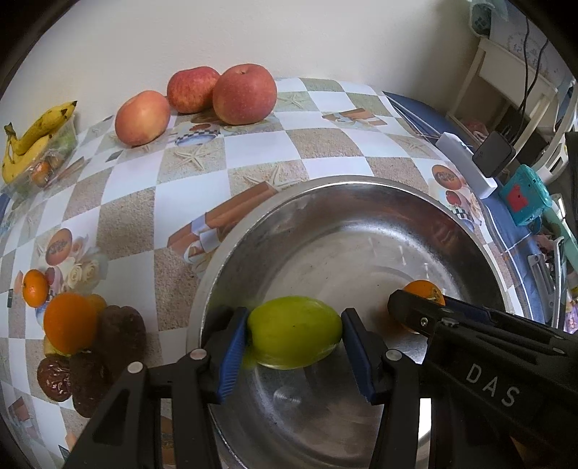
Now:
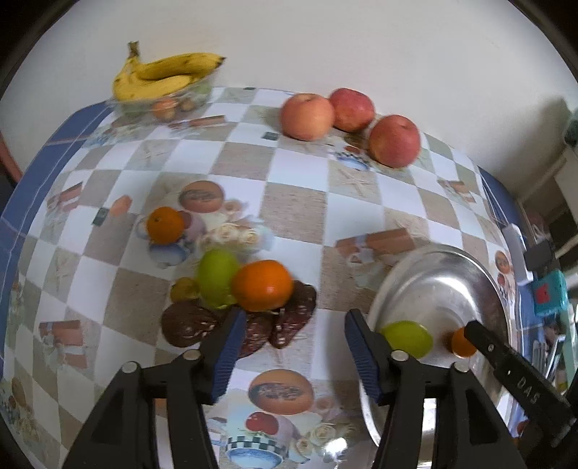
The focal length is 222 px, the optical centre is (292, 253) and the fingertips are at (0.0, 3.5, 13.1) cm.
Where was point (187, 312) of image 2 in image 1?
[46, 367]
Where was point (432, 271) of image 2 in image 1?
[325, 219]
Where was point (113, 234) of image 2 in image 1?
[18, 310]
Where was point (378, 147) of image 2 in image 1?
[219, 108]
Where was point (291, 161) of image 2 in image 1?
[125, 171]
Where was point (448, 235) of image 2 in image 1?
[343, 165]
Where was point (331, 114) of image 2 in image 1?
[159, 102]
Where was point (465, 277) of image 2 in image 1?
[386, 210]
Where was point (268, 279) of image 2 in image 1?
[55, 319]
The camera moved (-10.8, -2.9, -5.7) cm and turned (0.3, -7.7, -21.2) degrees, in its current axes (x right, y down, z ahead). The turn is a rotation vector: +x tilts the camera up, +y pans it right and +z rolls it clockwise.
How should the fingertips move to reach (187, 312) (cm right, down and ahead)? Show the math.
In image 1: (46, 367)
Lens distortion: too large to triangulate
Estimated depth ≈ 14.6 cm
Right of the camera ≈ -7.7 cm
Down from the camera ≈ 4.3 cm
From the fingertips = (right, down, depth) − fingertips = (-7.7, 4.3, 14.6) − (0.0, 3.5, 13.1) = (-7.7, 0.8, 1.5) cm
If I closed now, would that point be between the fingertips? no
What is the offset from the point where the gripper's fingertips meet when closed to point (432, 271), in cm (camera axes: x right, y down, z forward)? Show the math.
In image 1: (325, 219)
Lens distortion: too large to triangulate
Estimated depth ≈ 21.2 cm
Right of the camera ≈ 15.6 cm
Down from the camera ≈ 1.9 cm
From the fingertips = (right, down, depth) − fingertips = (15.6, 1.9, 21.2) − (0.0, 3.5, 13.1) = (15.6, -1.6, 8.1) cm
If I closed now, would that point be between the fingertips? no
